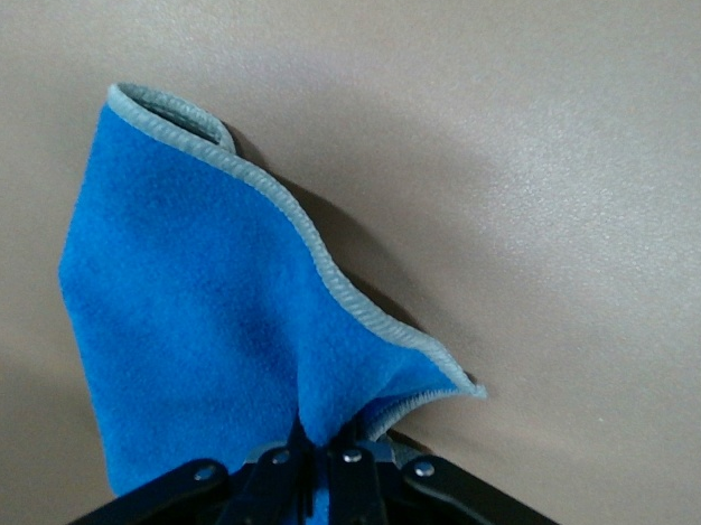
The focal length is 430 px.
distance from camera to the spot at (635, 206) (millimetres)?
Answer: about 130 mm
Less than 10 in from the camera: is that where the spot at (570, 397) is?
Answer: yes
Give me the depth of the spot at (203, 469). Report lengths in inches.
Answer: about 4.3 in
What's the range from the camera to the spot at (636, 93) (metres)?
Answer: about 0.125 m
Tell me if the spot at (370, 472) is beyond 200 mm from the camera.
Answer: no
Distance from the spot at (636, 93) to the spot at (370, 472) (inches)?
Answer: about 5.1 in
